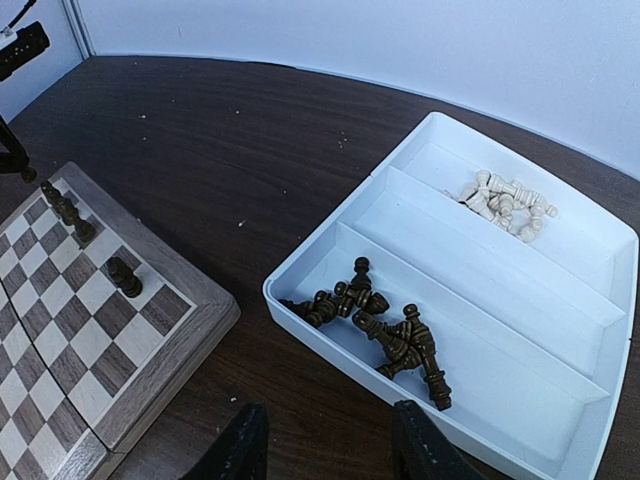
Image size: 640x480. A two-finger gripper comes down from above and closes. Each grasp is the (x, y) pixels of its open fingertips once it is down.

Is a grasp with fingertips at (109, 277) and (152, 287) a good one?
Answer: Yes

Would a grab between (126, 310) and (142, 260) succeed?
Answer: Yes

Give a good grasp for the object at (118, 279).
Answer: [[99, 286], [164, 280]]

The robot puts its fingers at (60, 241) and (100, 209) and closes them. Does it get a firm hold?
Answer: Yes

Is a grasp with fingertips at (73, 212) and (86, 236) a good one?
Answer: Yes

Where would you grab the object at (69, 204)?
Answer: [[55, 240], [104, 207]]

